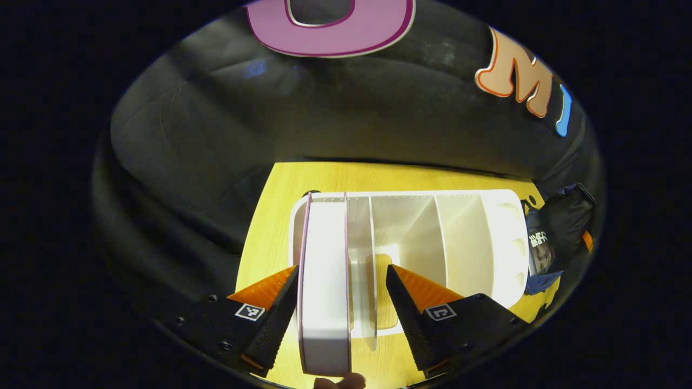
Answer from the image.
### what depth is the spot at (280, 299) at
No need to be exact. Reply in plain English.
The distance between the lens and the spot at (280, 299) is 9 cm.

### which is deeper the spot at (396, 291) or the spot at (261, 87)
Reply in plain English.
Between the spot at (261, 87) and the spot at (396, 291), the one that lies farther from the camera is the spot at (261, 87).

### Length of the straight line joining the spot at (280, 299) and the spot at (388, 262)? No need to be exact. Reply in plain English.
A string stretched from the spot at (280, 299) to the spot at (388, 262) would measure 28 cm.

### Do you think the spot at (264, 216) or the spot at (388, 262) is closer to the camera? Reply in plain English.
Of the spot at (264, 216) and the spot at (388, 262), the shallower in depth is the spot at (388, 262).

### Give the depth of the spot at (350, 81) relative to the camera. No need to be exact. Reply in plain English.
The distance from the camera to the spot at (350, 81) is 22 cm.

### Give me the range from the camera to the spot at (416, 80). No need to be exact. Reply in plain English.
In camera coordinates, the spot at (416, 80) has a depth of 20 cm.

